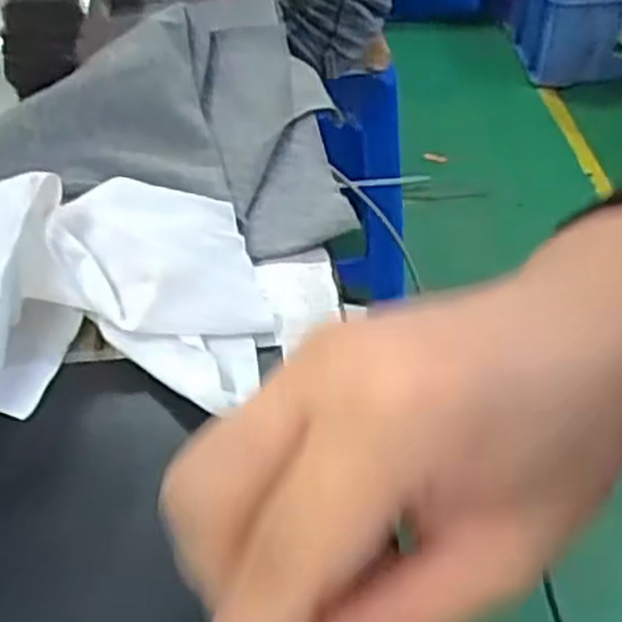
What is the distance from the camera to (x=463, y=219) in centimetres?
189.9

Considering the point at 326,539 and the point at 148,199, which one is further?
the point at 148,199

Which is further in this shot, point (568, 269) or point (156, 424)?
point (156, 424)

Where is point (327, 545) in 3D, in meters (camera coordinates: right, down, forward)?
(0.003, 0.048, 0.172)

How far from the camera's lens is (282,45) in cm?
43.6

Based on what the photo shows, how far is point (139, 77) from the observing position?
1.167ft

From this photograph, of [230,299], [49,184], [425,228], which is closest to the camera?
[49,184]

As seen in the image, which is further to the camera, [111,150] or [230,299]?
[111,150]

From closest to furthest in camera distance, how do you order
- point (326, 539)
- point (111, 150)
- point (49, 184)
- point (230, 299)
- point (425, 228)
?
point (326, 539) → point (49, 184) → point (230, 299) → point (111, 150) → point (425, 228)

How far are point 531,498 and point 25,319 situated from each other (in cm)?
17.7

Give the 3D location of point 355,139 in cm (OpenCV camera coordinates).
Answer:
(6.4, -25.4, 132.3)

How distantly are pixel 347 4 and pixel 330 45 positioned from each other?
0.182ft

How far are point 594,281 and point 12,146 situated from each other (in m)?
0.232

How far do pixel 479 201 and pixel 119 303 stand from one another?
1709mm

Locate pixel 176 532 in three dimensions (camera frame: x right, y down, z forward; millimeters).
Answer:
(-29, 49, 185)

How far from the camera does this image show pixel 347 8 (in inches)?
45.71

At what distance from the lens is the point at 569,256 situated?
0.246 m

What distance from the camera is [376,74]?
1.259m

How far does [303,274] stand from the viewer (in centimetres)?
32.0

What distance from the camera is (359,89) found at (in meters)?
1.264

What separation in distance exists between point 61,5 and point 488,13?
2383mm

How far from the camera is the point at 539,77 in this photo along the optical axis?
7.874ft

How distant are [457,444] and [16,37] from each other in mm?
285
